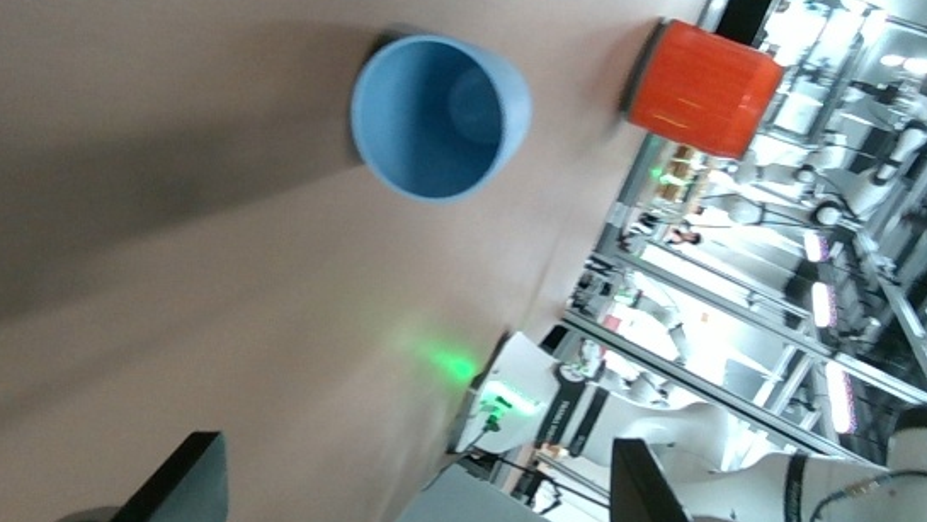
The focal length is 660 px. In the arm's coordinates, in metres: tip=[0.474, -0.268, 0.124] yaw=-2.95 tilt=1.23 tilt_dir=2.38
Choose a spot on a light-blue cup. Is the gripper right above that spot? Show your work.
Light-blue cup: at (443, 107)
Spot straight below the gripper: (69, 259)
Gap right in the image ~ 0.206 m
Gap up in the image ~ -0.111 m (measured in the arm's xy plane; from this camera angle, the point appears above the landing spot)
Image right, in the arm's axes = (cos(yaw), sin(yaw)) = (cos(-2.95), sin(-2.95)) = (-0.982, -0.190)
Image up, in the arm's axes = (-sin(yaw), cos(yaw)) = (0.190, -0.982)
Move = gap right * image right + gap up * image up = 0.206 * (-0.982, -0.190) + (-0.111) * (0.190, -0.982) = (-0.223, 0.070) m
Target = tip + move = (0.474, -0.268) + (-0.223, 0.070) = (0.251, -0.198) m
Distance to move = sqrt((-0.223)**2 + 0.070**2) = 0.234 m
Lined up (within 0.02 m)? 0.234 >= 0.02, so no
